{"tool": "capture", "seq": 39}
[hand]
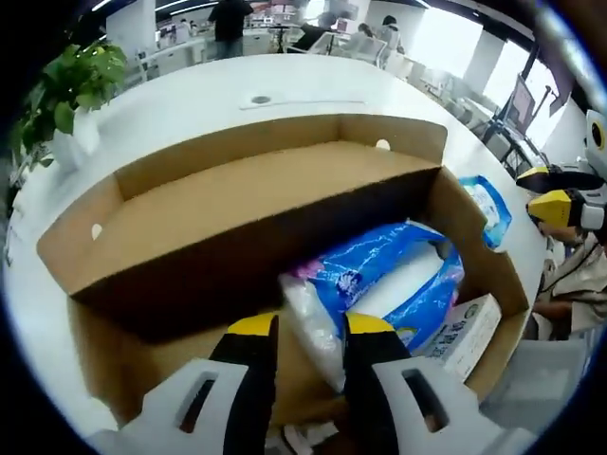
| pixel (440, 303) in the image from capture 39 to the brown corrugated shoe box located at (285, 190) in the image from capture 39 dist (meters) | 0.129 |
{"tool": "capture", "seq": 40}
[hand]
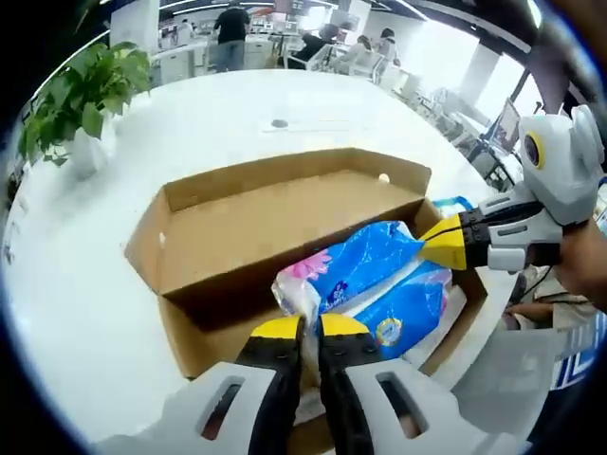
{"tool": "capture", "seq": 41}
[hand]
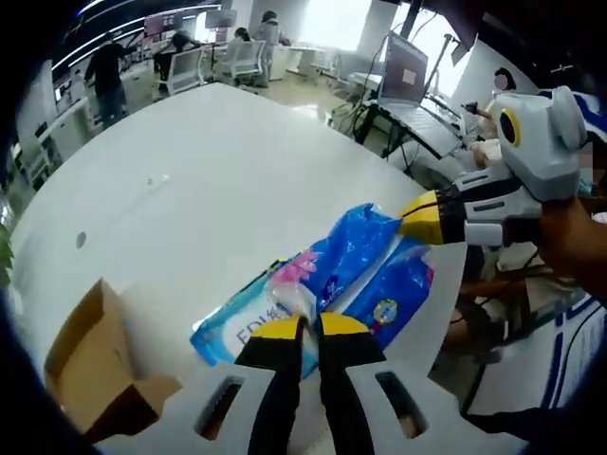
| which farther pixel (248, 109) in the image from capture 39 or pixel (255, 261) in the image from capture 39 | pixel (248, 109) in the image from capture 39 |
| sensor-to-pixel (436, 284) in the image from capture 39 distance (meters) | 0.118 |
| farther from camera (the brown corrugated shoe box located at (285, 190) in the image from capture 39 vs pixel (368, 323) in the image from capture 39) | brown corrugated shoe box located at (285, 190) in the image from capture 39 |
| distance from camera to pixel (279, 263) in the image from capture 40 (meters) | 0.155 |
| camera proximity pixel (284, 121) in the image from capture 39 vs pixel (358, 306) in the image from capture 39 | pixel (358, 306) in the image from capture 39 |
